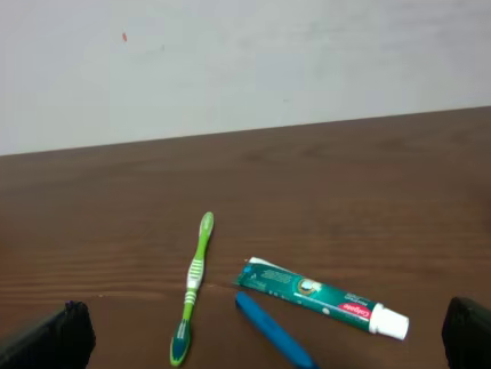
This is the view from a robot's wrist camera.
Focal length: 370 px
Question: Is the teal toothpaste tube at pixel (264, 277) positioned less than 38 centimeters from the arm's fingertips?
A) No
B) Yes
Answer: B

Question: What left-right and up-down translation of the end effector aligns it with the blue razor at pixel (267, 325), leaving depth alone?
A) right by 0.7 centimeters and down by 13.8 centimeters
B) right by 0.7 centimeters and up by 13.8 centimeters
Answer: A

Question: Are the gripper fingertips closer than 40 centimeters to the toothbrush at pixel (180, 338)?
A) Yes
B) No
Answer: A

